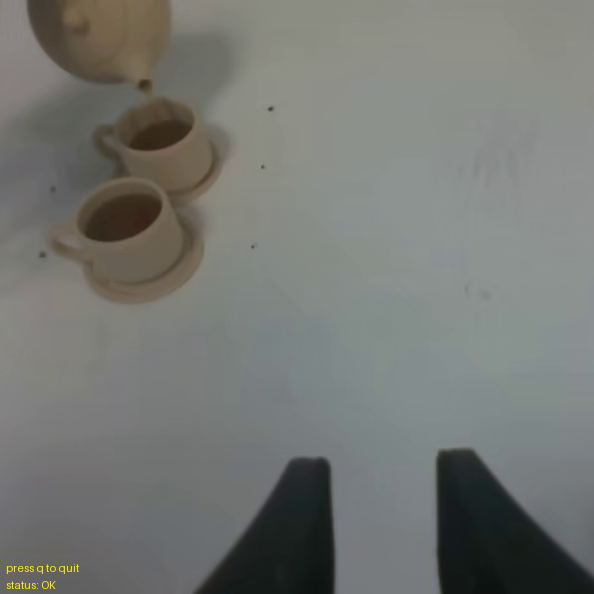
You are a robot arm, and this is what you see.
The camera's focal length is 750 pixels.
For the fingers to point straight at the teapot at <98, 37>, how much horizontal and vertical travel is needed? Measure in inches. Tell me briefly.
Just 5.2 inches left and 1.7 inches up.

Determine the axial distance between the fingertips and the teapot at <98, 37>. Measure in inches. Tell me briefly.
Roughly 13.5 inches ahead of the tips.

